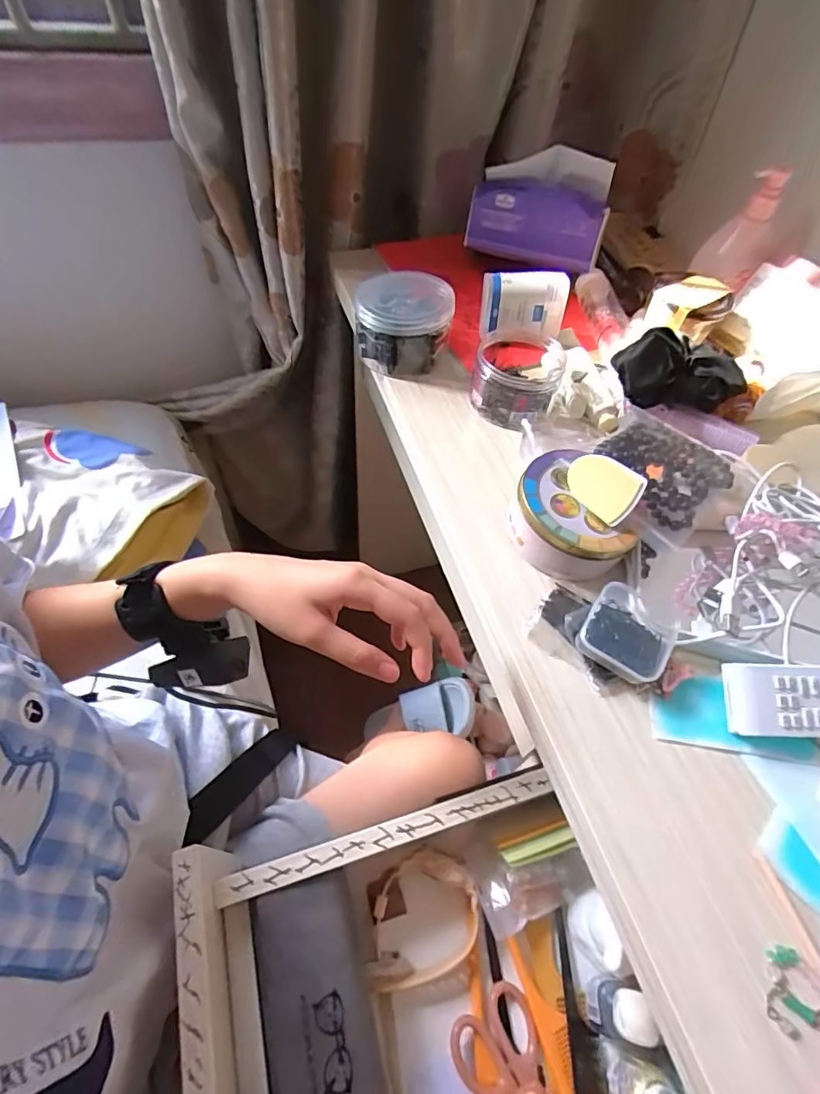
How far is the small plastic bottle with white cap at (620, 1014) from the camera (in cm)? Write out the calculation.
Edges: (578, 994), (661, 1036)
True span ≈ 5.9 cm
Apparent span = √((661 − 578)² + (1036 − 994)²) = 93 px
Focal length ≈ 510 px
Depth = focal length × true span ÷ apparent span = 510 × 5.9 ÷ 93 = 32.4 cm
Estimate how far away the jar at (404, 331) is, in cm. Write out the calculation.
Edges: (404, 270), (404, 378)
True span ≈ 10.9 cm
Apparent span = 378 − 270 = 108 px
Depth = focal length × true span ÷ apparent span = 510 × 10.9 ÷ 108 = 51.5 cm
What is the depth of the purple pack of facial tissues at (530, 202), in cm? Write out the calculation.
Edges: (474, 189), (606, 222)
True span ≈ 15.2 cm
Apparent span = √((606 − 474)² + (222 − 189)²) = 136 px
Depth = focal length × true span ÷ apparent span = 510 × 15.2 ÷ 136 = 57.0 cm
